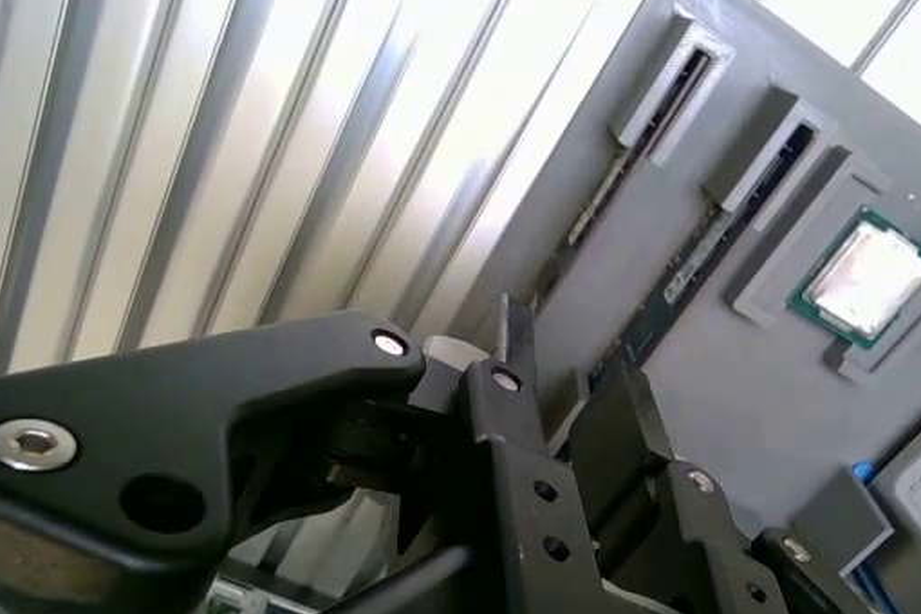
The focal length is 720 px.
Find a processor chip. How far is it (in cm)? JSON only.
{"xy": [873, 271], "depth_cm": 22.5}
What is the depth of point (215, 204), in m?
0.23
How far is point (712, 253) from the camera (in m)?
0.21
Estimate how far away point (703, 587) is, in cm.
9.4
